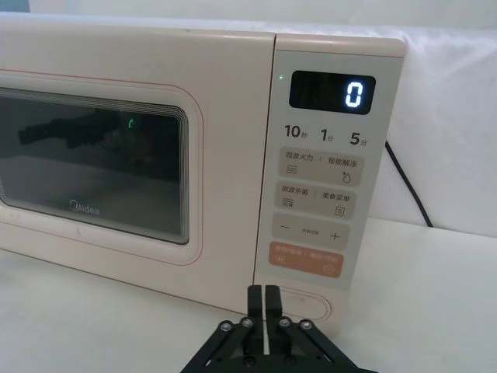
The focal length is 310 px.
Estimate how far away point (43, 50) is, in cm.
24.0
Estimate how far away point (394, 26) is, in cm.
44.1
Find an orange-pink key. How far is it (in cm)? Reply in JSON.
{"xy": [307, 259], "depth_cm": 24.2}
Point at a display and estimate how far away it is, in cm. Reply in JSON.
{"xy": [332, 92], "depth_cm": 19.5}
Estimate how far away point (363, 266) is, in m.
0.393
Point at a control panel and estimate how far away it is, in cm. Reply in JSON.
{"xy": [322, 195], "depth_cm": 22.1}
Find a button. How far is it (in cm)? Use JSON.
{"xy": [307, 303], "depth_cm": 25.7}
